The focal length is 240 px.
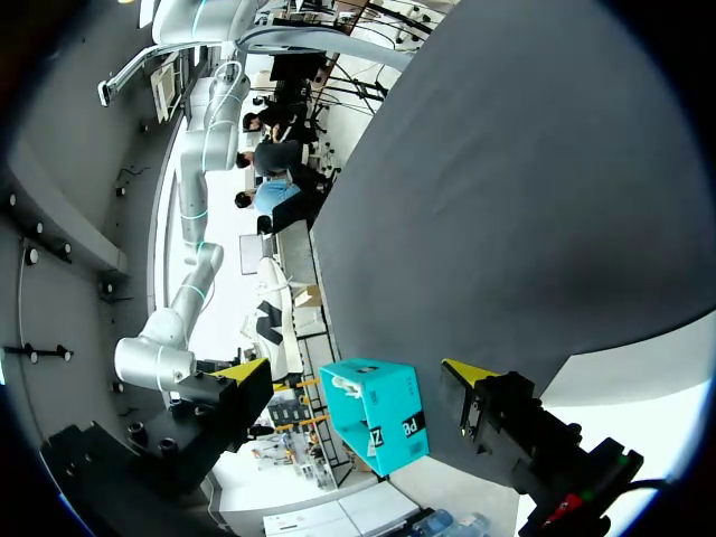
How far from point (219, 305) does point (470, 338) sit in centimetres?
332.5

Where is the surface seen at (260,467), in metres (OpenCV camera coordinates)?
(-1.449, 2.925, 2.466)

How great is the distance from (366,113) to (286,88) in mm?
2328

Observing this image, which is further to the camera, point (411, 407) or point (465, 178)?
point (411, 407)

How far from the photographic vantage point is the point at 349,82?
1.154 metres

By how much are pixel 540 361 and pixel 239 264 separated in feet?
11.581

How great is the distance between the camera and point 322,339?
345.0 cm

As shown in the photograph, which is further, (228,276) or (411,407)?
(228,276)

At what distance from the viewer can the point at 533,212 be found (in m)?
0.257

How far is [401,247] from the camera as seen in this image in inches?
22.17

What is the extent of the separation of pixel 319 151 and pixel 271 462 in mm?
4807

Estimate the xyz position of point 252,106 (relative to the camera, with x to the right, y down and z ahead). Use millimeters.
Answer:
(-2118, -3427, 3601)

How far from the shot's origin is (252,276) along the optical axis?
321.7 cm

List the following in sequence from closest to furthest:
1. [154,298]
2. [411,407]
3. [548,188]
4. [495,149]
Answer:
[548,188] → [495,149] → [411,407] → [154,298]

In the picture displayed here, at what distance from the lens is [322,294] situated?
2.762 metres

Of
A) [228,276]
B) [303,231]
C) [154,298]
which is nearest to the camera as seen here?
[154,298]

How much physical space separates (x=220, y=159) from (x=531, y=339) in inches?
30.61

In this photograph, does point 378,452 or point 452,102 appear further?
point 378,452

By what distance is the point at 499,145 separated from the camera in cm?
28.0

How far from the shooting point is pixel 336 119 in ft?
8.500

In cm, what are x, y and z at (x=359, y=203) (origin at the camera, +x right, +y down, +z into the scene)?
(1.2, -22.3, 71.9)

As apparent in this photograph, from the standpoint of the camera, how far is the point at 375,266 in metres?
0.685

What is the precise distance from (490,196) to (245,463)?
4115 mm
